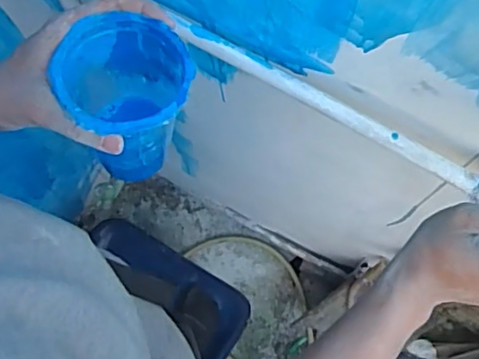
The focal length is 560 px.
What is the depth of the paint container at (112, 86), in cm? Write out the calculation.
Opposite edges: (124, 11), (124, 181)
True size ≈ 13.1 cm
Size in the image = 181 - 11 = 170 px
Distance from the camera = focal length * true size / size in the image = 560 * 13.1 / 170 = 43.2 cm
